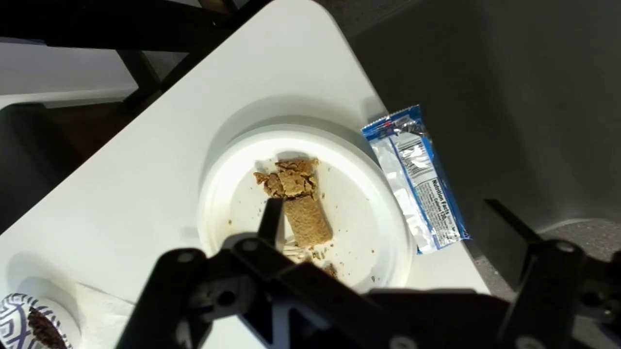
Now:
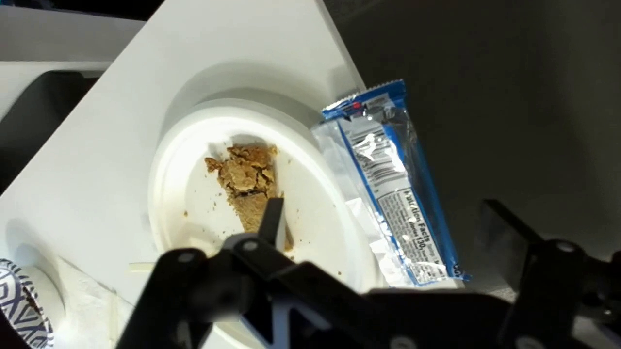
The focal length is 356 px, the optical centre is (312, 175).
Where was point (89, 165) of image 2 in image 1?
[124, 190]
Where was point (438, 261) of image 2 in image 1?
[454, 227]
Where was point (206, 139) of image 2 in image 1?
[253, 158]
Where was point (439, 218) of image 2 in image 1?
[451, 199]
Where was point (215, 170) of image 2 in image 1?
[262, 182]
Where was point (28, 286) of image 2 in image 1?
[49, 315]
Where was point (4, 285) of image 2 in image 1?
[9, 322]
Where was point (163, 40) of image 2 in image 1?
[212, 80]
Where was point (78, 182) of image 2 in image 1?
[109, 207]
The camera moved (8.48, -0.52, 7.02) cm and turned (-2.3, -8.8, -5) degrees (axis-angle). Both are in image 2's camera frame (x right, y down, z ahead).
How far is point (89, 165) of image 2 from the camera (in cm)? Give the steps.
Same point in image 1: (124, 190)
Lens distortion: small
With the camera's turn undone = (124, 190) rotated by (2.3, 8.8, 5) degrees = (189, 162)
Disparity in x = 189 − 89 = 100 px
Pixels from centre = 189 − 312 = -123 px
Depth = (focal length × move right − pixels from centre × move ahead) / disparity = (356 × 8.48 − (-123) × 7.02) / 100 = (3018.88 − (-863.46)) / 100 = 3882.34 / 100 = 38.8 cm
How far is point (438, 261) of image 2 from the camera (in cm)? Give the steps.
Same point in image 1: (454, 227)
Lens distortion: small
With the camera's turn undone = (454, 227) rotated by (2.3, 8.8, 5) degrees = (516, 231)
Disparity in x = 516 − 438 = 78 px
Pixels from centre = 516 − 312 = 204 px
Depth = (focal length × move right − pixels from centre × move ahead) / disparity = (356 × 8.48 − 204 × 7.02) / 78 = (3018.88 − 1432.08) / 78 = 1586.8 / 78 = 20.3 cm
